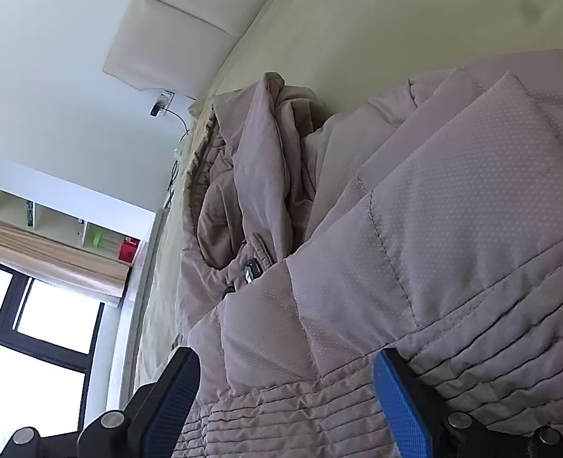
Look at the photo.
<question>Work out how far pixel <454, 105> is from the camera's viewpoint.
(A) 0.107 meters
(B) 0.202 meters</question>
<answer>(A) 0.107 meters</answer>
<question>Which sits in front relative to the camera, pixel <538, 137> or pixel <396, 349>?
(A) pixel <538, 137>
(B) pixel <396, 349></question>
<answer>(A) pixel <538, 137></answer>
<question>Is the camera more than 0.3 meters away from pixel <453, 0>?
(A) Yes
(B) No</question>
<answer>(B) No</answer>
